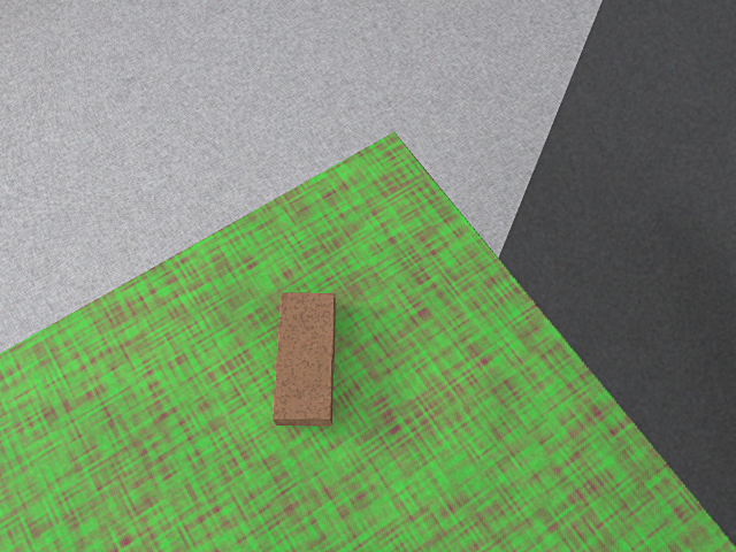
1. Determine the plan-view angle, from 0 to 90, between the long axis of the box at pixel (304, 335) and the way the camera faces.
approximately 1°
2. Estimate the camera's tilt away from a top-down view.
approximately 24°
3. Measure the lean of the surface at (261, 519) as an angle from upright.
approximately 90°
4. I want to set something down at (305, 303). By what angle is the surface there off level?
approximately 0°
